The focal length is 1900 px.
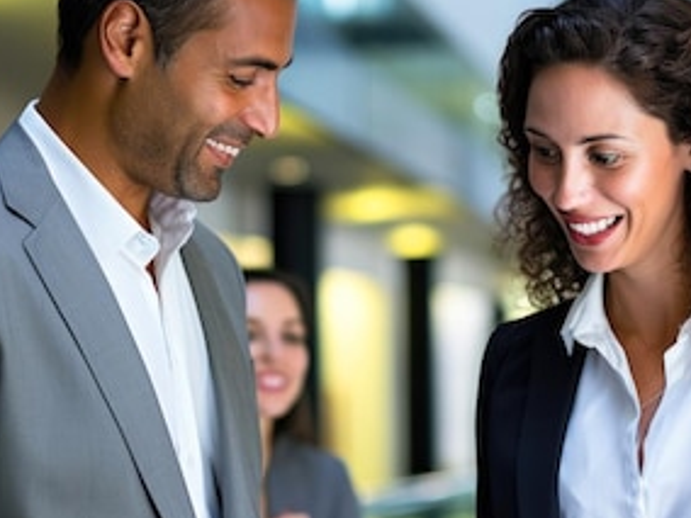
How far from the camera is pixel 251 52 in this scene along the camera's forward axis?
90.5 inches

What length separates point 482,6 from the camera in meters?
15.4

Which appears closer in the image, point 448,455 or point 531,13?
point 531,13

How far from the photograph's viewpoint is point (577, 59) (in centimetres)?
253

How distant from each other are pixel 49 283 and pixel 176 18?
14.2 inches

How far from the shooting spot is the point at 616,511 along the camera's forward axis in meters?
2.45

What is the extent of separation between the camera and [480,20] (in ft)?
50.1

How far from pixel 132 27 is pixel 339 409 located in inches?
643

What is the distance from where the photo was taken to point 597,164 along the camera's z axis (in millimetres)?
2495

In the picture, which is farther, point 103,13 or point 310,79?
point 310,79

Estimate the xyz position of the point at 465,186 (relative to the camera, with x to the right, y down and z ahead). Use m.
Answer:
(1.01, -0.61, 15.98)

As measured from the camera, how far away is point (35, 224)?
218cm

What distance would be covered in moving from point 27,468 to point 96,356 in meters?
0.16

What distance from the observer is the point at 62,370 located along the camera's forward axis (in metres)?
2.11

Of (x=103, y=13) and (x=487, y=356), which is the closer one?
(x=103, y=13)

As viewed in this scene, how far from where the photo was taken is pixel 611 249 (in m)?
2.48

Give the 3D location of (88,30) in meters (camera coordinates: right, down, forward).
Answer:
(-0.31, -0.27, 2.30)

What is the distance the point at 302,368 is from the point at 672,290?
8.10 feet

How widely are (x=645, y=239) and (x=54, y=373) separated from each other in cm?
84

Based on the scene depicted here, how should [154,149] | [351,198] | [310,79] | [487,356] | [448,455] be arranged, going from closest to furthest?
[154,149]
[487,356]
[310,79]
[351,198]
[448,455]

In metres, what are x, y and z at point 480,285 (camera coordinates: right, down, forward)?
(1.87, 0.37, 26.22)

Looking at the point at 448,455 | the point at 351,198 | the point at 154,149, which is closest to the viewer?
the point at 154,149

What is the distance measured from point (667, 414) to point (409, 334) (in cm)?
1790
